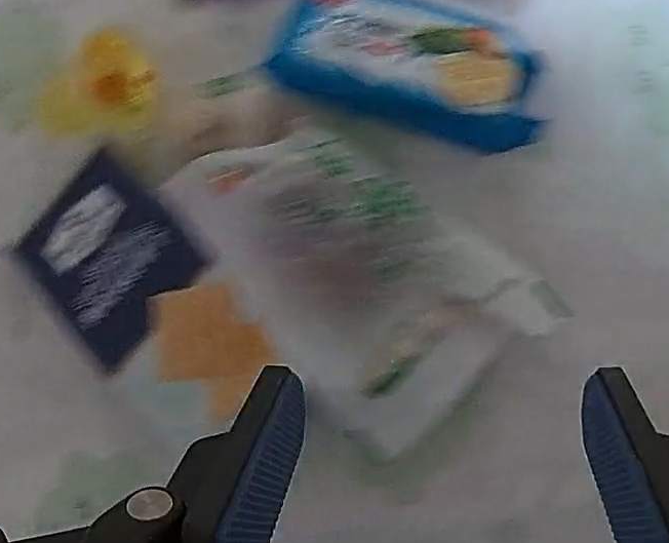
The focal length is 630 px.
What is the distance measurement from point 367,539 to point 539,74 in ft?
0.583

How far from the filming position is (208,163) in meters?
0.196

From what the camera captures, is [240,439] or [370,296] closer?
[240,439]

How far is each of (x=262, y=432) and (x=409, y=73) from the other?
0.467 ft

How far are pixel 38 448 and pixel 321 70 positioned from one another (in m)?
0.165

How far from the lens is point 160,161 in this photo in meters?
0.222

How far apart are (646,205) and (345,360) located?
12.6 centimetres

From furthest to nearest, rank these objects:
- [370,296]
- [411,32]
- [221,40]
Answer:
1. [221,40]
2. [411,32]
3. [370,296]

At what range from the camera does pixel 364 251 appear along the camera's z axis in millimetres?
181

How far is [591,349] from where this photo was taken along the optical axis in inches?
7.96

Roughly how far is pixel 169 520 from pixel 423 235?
5.11 inches

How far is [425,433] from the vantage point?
0.653 ft

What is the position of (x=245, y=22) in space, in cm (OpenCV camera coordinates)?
(-3.7, -9.6, 23.3)

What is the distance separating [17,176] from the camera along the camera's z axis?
8.81 inches

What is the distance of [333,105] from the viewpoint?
0.715 feet

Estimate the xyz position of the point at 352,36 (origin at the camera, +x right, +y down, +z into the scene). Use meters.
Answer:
(0.005, -0.080, 0.207)

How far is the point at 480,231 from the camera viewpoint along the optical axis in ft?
0.699

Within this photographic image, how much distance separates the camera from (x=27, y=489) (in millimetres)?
199

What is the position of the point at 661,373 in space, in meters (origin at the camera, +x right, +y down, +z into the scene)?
(0.113, 0.038, 0.199)

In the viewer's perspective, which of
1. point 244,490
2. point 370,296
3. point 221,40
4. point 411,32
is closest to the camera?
point 244,490

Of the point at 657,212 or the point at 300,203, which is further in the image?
the point at 657,212

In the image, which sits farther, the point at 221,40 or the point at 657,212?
the point at 221,40

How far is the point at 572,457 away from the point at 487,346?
1.98 inches
